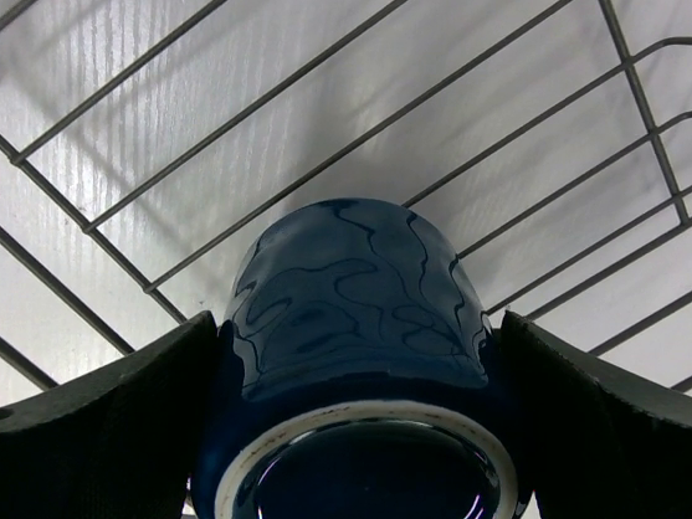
Find the distance between pixel x=582, y=225 and pixel x=440, y=122.
[1] 8.3 centimetres
[2] 4.8 centimetres
Answer: 1
Find the distance between pixel x=485, y=221 and pixel x=552, y=327.
[1] 10.7 centimetres
[2] 7.1 centimetres
Answer: 2
Find the distance between pixel x=354, y=99 and pixel x=426, y=491.
[1] 6.5 centimetres
[2] 13.8 centimetres
[3] 1.5 centimetres
[4] 3.1 centimetres
Answer: 2
